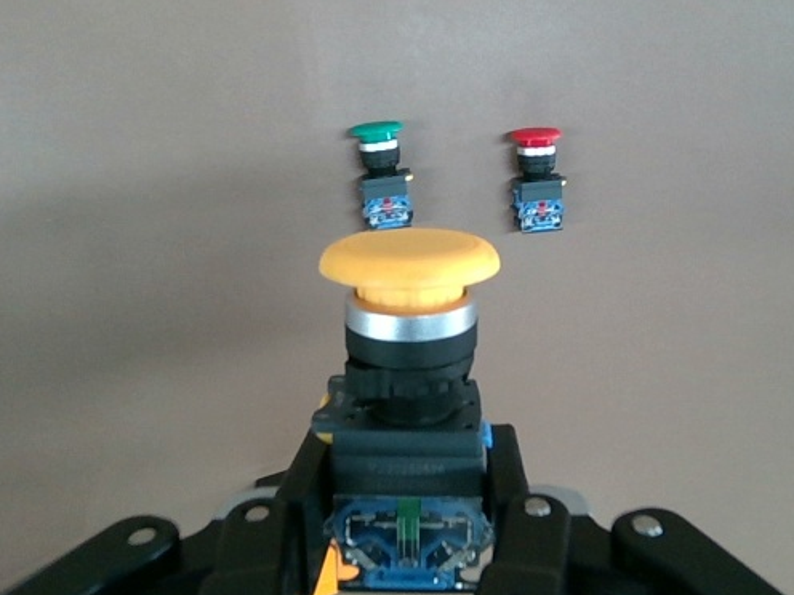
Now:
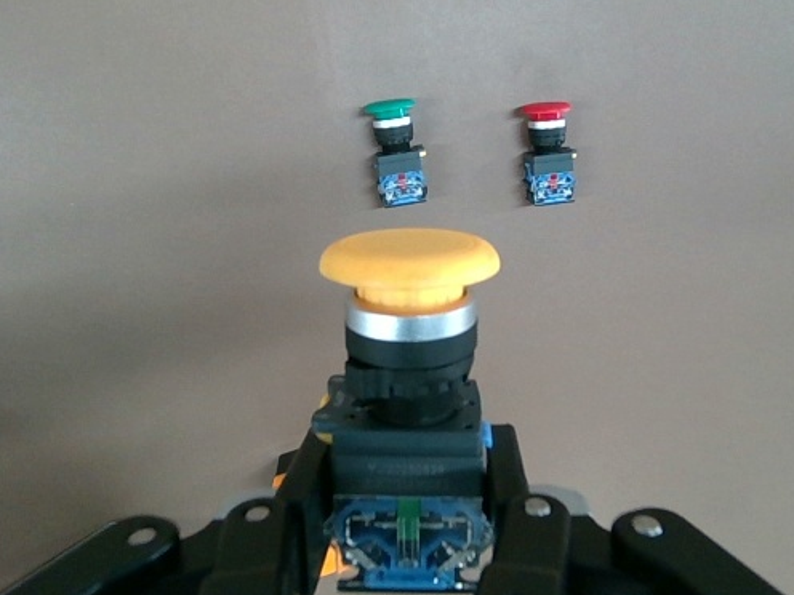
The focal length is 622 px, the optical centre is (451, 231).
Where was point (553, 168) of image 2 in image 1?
[541, 195]
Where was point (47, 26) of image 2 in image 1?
[29, 39]
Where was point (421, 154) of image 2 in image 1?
[408, 178]
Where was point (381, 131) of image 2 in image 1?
[367, 155]
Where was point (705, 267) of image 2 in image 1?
[694, 298]
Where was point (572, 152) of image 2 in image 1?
[561, 179]
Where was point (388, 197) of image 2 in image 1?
[372, 221]
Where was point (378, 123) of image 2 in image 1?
[364, 146]
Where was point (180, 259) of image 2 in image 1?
[159, 278]
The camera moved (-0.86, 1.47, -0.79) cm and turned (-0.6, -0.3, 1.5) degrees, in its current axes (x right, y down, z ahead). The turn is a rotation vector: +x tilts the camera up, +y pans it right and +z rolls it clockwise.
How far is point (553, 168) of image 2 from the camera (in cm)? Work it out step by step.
Same point in image 1: (541, 195)
Lens distortion: small
Corrected for the turn = (541, 195) rotated by (0.6, 0.3, -1.5) degrees = (543, 186)
Parallax in y = 186 - 168 = 18 px
Pixels from centre = 186 - 231 = -45 px
Depth = (focal length * move down - pixels from centre * move ahead) / parallax = (622 * 1.47 - (-45) * (-0.79)) / 18 = (914.34 - 35.55) / 18 = 878.79 / 18 = 48.8 cm
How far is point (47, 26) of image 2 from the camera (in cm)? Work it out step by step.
Same point in image 1: (29, 39)
Lens distortion: small
Corrected for the turn = (29, 39) rotated by (0.6, 0.3, -1.5) degrees = (27, 44)
Parallax in x = 27 - 47 = -20 px
Pixels from centre = 27 - 451 = -424 px
Depth = (focal length * move right - pixels from centre * move ahead) / parallax = (622 * (-0.86) - (-424) * (-0.79)) / (-20) = (-534.92 - 334.96) / (-20) = -869.88 / (-20) = 43.5 cm
